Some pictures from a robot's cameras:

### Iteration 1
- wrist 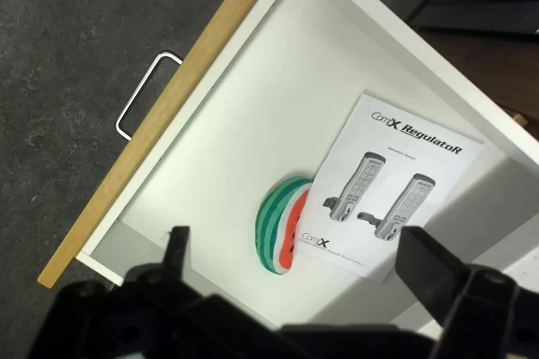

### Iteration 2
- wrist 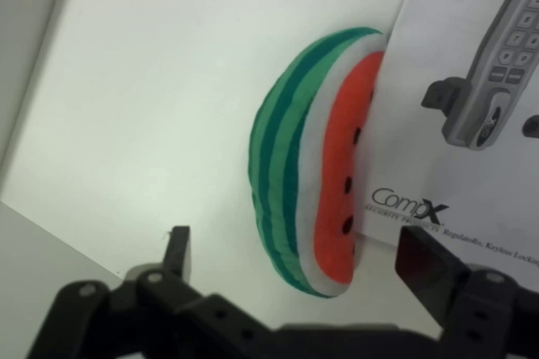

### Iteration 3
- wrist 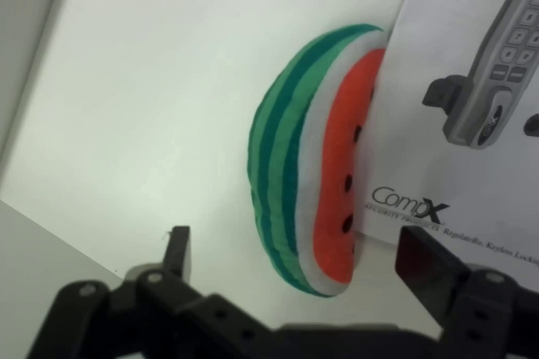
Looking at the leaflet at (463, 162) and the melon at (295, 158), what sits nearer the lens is the melon.
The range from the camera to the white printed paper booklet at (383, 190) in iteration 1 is 461mm.
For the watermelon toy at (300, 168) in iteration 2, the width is 46mm.
